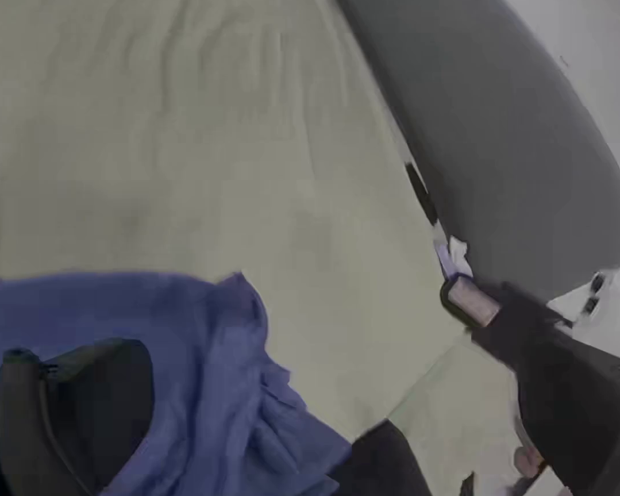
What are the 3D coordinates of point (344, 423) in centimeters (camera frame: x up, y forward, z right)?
(-17.8, 30.4, 3.1)

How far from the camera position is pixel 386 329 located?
0.429 meters

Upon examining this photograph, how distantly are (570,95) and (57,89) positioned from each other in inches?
39.46

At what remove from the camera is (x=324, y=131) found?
49.7cm

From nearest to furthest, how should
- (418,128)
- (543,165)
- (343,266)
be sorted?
(343,266) < (543,165) < (418,128)

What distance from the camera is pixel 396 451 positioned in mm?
328

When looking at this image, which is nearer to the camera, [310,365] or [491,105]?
[310,365]

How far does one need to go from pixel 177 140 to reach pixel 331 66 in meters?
0.524

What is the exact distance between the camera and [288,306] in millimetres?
307

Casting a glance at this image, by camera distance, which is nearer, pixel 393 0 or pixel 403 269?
pixel 403 269

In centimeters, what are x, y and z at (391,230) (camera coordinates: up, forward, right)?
(2.8, 55.5, 13.9)

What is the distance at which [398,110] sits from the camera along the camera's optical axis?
0.889m

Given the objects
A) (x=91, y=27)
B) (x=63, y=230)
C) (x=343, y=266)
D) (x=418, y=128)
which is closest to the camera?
(x=63, y=230)

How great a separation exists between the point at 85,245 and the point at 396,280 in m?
0.428

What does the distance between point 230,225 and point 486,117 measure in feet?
2.520

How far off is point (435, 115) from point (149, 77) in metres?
0.790

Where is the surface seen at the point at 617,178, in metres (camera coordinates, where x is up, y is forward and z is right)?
(0.127, 0.554, 0.757)

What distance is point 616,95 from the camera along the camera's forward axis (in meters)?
3.381

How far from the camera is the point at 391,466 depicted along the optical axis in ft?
1.006

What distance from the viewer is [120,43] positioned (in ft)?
0.746

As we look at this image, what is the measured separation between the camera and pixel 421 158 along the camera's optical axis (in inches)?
33.69

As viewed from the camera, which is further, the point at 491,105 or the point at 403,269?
the point at 491,105

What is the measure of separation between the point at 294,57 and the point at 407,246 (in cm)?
40.4
